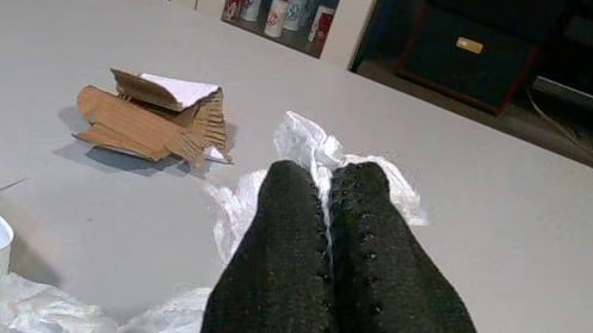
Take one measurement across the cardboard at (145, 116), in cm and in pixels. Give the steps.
True span ≈ 10.1 cm
Edge pixels: (78, 107), (225, 128)
Apparent span = √((225 − 78)² + (128 − 107)²) = 148 px
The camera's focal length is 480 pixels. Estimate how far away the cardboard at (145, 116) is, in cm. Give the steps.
Depth = focal length × true span ÷ apparent span = 480 × 10.1 ÷ 148 = 32.8 cm
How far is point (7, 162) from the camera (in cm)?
27.4
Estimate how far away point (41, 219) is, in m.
0.245
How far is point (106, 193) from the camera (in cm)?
27.6
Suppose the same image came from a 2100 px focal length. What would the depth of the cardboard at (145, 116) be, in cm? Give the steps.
Depth = focal length × true span ÷ apparent span = 2100 × 10.1 ÷ 148 = 143.3 cm
